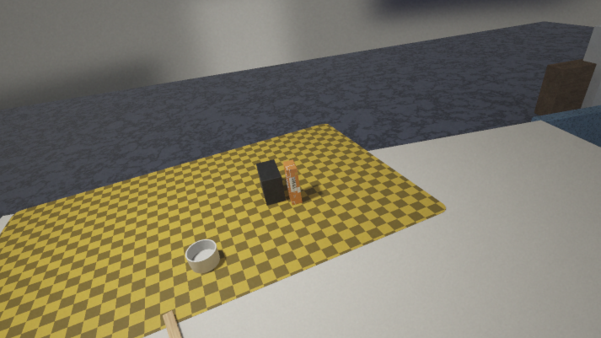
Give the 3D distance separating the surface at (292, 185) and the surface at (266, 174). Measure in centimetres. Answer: 5 centimetres.
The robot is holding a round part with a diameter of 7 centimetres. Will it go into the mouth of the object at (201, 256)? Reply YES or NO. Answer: NO.
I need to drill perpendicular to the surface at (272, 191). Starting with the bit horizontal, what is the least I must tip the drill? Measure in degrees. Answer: 0°.
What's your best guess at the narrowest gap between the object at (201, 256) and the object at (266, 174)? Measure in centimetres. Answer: 11 centimetres.
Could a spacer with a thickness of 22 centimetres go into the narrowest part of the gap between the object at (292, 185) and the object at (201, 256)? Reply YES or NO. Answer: NO.
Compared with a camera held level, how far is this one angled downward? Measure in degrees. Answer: 31°.
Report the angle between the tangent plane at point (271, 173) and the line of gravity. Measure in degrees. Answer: 90°.
